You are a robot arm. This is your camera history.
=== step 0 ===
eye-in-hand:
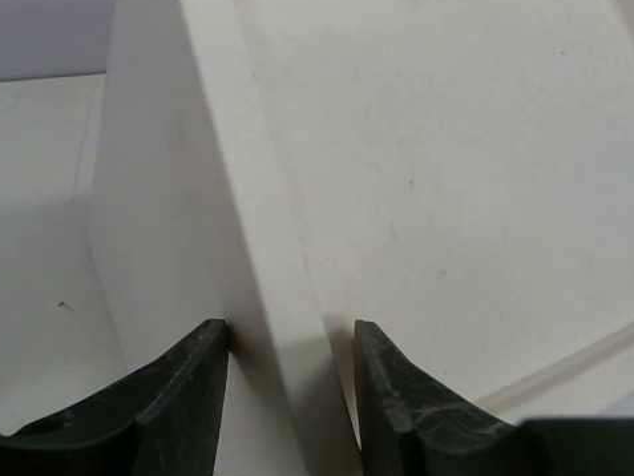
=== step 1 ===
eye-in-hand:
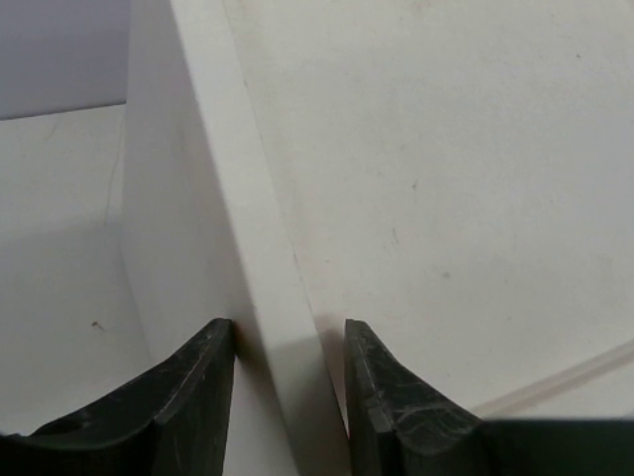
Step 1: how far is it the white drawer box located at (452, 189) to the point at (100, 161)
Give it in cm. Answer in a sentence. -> Taking depth into account, the white drawer box located at (452, 189) and the point at (100, 161) are 30.1 cm apart.
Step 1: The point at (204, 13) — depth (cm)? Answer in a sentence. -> The z-distance from the camera to the point at (204, 13) is 13.8 cm.
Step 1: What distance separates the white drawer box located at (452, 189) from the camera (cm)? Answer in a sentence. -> From where the picture was taken, the white drawer box located at (452, 189) is about 18.8 cm away.
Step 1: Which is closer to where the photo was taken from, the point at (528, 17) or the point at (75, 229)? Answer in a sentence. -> In the depth comparison of the point at (528, 17) and the point at (75, 229), the closer one is the point at (528, 17).
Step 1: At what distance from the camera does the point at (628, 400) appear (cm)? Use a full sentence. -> The distance between the camera and the point at (628, 400) comes out to 16.9 cm.
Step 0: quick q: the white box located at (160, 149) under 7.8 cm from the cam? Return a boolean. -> false
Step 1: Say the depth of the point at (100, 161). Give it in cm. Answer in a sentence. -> The point at (100, 161) has a depth from the camera of 39.7 cm.
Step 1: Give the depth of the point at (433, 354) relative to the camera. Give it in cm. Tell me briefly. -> The depth of the point at (433, 354) is 16.5 cm.
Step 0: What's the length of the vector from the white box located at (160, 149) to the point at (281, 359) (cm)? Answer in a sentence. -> A straight line from the white box located at (160, 149) to the point at (281, 359) would be 8.5 cm long.
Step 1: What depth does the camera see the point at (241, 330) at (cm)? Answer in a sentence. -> Relative to the camera, the point at (241, 330) sits at a depth of 13.5 cm.
